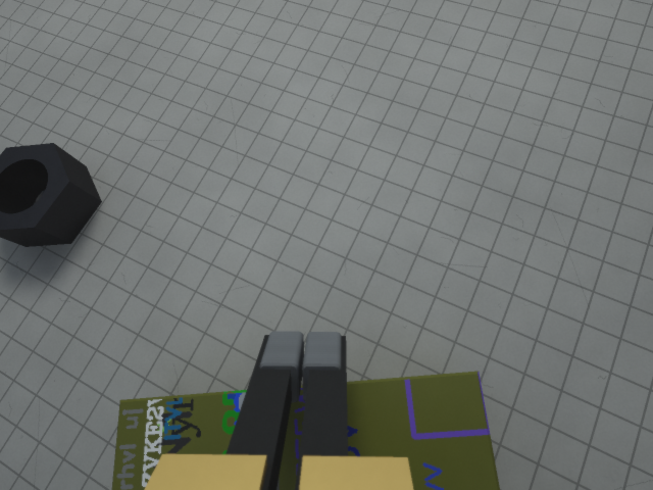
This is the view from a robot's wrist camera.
**Question:** Along the viewing direction, how far away is the nut seen at 24,187, in m? Just the number.
**Answer:** 0.188

**Question:** Depth to the spot at pixel 196,87, please. Measure in m. Just the number.
**Answer:** 0.203

**Question:** What's the depth to the spot at pixel 586,178, in m? Just the number.
**Answer:** 0.159

